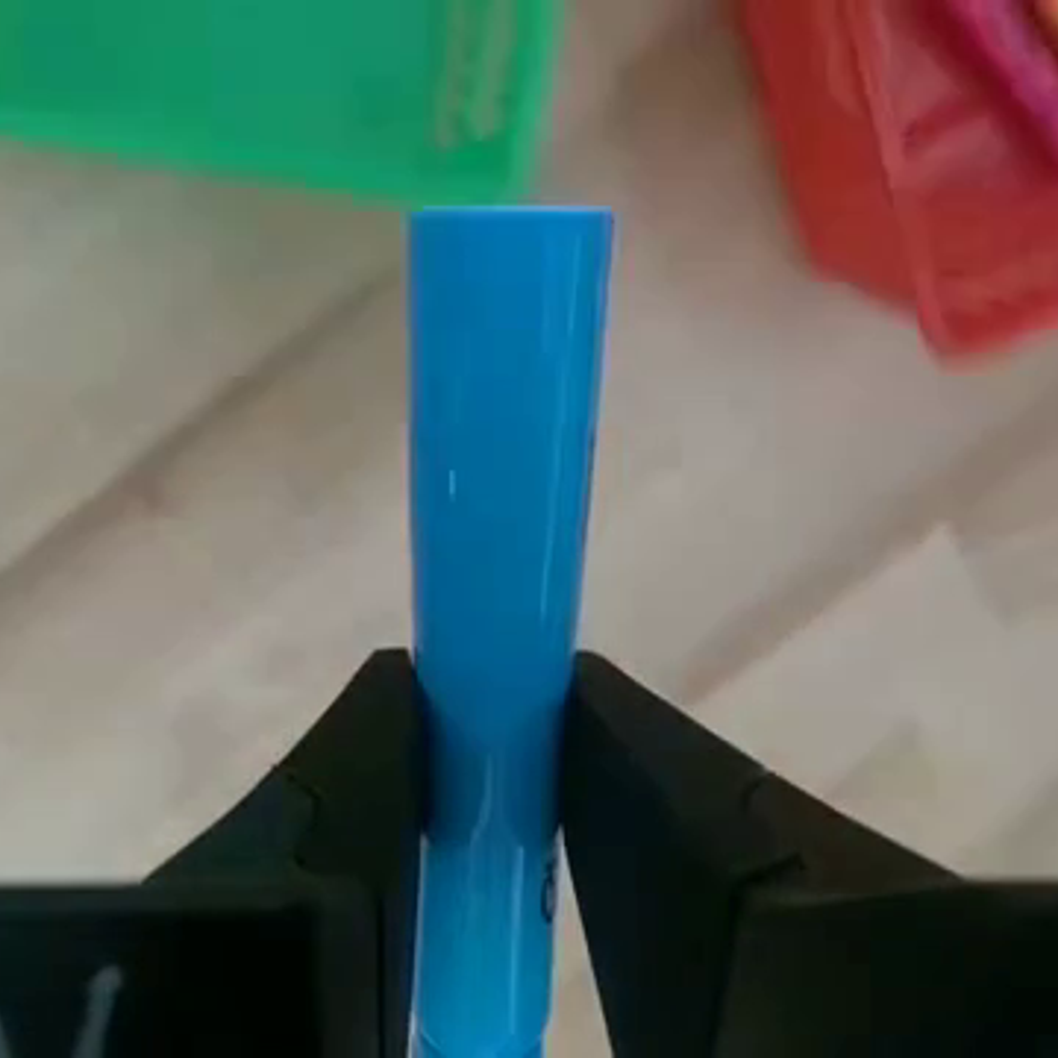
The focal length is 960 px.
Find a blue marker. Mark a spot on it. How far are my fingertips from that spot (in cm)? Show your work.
Where the fingertips would meet: at (495, 703), depth: about 11.0 cm
Blue marker: at (506, 263), depth: about 7.5 cm
Forward = object depth - fingertip depth = 7.5 - 11.0 = -3.5 cm
Right of the fingertips: about -0.2 cm
Down from the fingertips: about -4.1 cm
Total distance = sqrt(forward^2 + right^2 + down^2) = sqrt((-3.5)^2 + (-0.2)^2 + (-4.1)^2) = 5.4 cm
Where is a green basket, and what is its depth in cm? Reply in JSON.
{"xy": [371, 98], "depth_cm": 20.2}
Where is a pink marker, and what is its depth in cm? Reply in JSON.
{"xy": [1050, 101], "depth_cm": 21.3}
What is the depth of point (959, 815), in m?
0.27
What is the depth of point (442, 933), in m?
0.10
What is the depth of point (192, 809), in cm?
24.0
